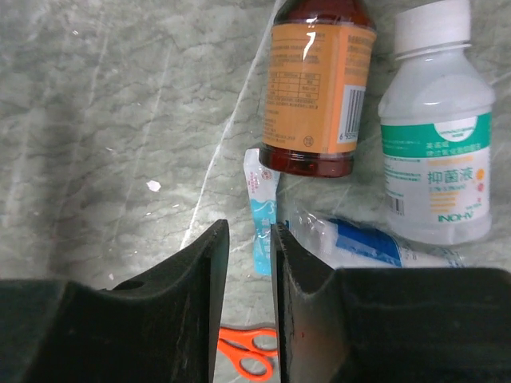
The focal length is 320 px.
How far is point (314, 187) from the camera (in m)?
0.178
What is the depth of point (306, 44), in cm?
12.0
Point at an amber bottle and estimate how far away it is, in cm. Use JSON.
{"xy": [322, 37], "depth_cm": 11.8}
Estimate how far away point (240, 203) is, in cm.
18.2
